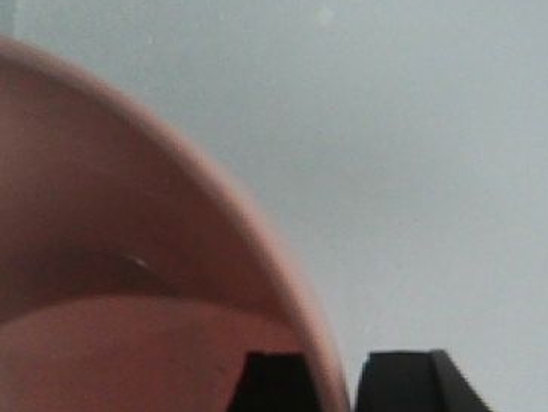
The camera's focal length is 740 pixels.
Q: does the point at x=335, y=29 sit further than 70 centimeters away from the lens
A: No.
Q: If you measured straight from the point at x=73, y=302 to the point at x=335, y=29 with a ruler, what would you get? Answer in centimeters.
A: 17.5 centimeters.
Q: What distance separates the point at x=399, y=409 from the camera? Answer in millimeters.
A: 96 millimeters.
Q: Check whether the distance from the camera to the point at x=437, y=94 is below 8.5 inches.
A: No.
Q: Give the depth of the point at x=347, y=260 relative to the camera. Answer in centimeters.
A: 29.0 centimeters.
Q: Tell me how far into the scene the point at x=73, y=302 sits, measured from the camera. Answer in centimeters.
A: 16.7 centimeters.
